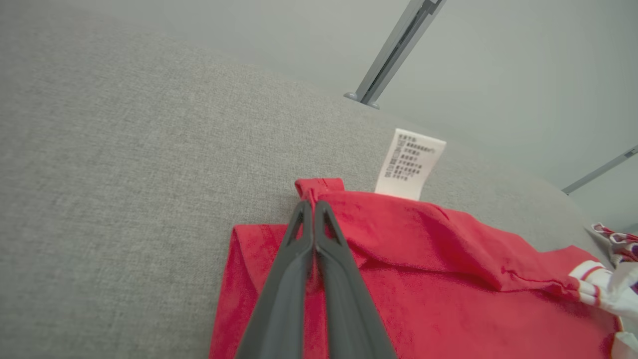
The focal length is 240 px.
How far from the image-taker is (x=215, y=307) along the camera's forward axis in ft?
0.370

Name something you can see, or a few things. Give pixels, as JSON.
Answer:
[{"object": "white care label", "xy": [411, 162]}]

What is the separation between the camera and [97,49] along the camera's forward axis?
19.3cm

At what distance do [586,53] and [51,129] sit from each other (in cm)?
104.1

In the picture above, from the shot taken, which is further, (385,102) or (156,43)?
(385,102)

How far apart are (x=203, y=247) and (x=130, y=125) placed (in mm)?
99

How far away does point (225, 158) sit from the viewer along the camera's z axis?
169 millimetres

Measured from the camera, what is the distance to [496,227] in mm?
263

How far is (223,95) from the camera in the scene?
216 mm

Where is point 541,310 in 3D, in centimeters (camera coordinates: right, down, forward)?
(19.1, 10.4, 19.9)

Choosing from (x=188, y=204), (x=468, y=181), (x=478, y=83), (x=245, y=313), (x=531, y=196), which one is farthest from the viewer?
(x=478, y=83)

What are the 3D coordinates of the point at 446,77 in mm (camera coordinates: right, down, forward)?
(343, -303, 647)

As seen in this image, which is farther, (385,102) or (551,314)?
(385,102)

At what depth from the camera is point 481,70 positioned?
0.635 meters

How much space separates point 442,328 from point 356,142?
0.583 feet

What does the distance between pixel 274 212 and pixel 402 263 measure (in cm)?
9.0

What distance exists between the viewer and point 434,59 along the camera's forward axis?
60.8 cm

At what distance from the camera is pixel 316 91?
0.309m
